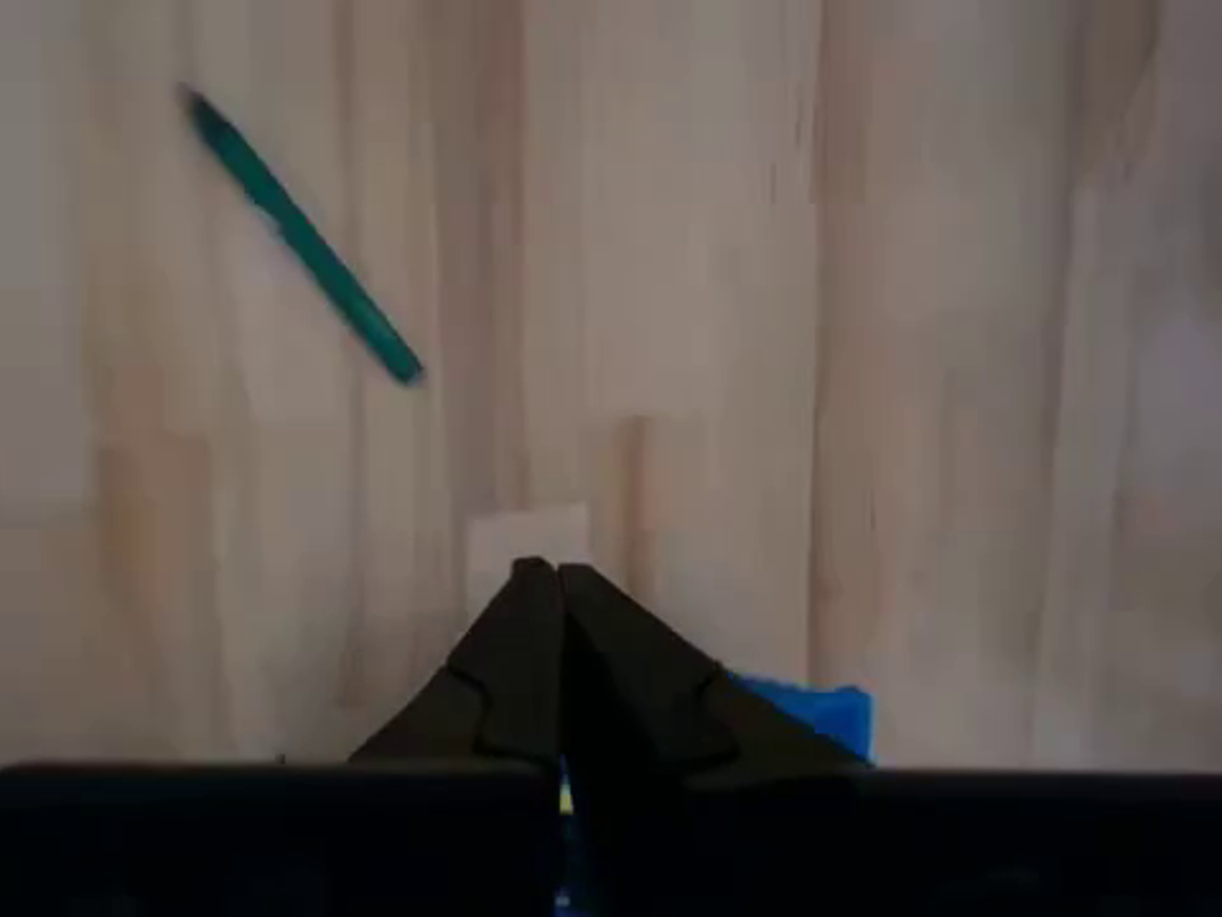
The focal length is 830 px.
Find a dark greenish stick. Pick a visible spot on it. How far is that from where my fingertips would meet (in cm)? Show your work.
Where the fingertips would meet: pixel (570, 610), depth ≈ 11.0 cm
Dark greenish stick: pixel (220, 136), depth ≈ 19.5 cm
Ahead = object depth − fingertip depth = 19.5 − 11.0 = 8.5 cm
Right of the fingertips ≈ -7.5 cm
Down from the fingertips ≈ -9.8 cm
Distance = √(ahead² + right² + down²) = √(8.5² + (-7.5)² + (-9.8)²) = 15.0 cm
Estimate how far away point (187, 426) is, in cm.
20.2
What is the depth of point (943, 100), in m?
0.300
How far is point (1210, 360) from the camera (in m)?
0.408
